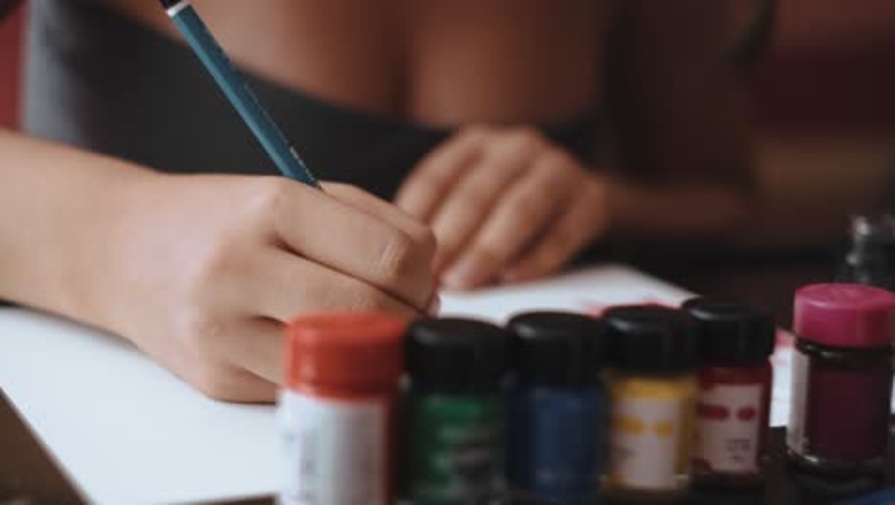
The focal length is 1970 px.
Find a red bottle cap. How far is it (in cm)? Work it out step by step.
Position in the image: (345, 351)
Edges: (287, 352), (402, 349)
Size in pixels = sqrt((402 - 287)^2 + (352 - 349)^2) = 115 px
Physical size ≈ 3.4 cm
Distance from the camera = focal length * physical size / size in pixels = 1970 * 3.4 / 115 = 58.2 cm
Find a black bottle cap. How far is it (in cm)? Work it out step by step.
Position in the image: (557, 349)
Edges: (511, 339), (605, 356)
Size in pixels = sqrt((605 - 511)^2 + (356 - 339)^2) = 96 px
Physical size ≈ 2.9 cm
Distance from the camera = focal length * physical size / size in pixels = 1970 * 2.9 / 96 = 59.5 cm
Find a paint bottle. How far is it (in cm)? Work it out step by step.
Position in the image: (731, 391)
Edges: (729, 484), (733, 301)
Size in pixels = sqrt((733 - 729)^2 + (484 - 301)^2) = 183 px
Physical size ≈ 6.0 cm
Distance from the camera = focal length * physical size / size in pixels = 1970 * 6.0 / 183 = 64.6 cm
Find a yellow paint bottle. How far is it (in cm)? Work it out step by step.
Position in the image: (651, 400)
Edges: (649, 494), (651, 307)
Size in pixels = sqrt((651 - 649)^2 + (494 - 307)^2) = 187 px
Physical size ≈ 5.9 cm
Distance from the camera = focal length * physical size / size in pixels = 1970 * 5.9 / 187 = 62.2 cm
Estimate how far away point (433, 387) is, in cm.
59.6
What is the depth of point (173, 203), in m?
0.757
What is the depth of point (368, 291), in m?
0.690
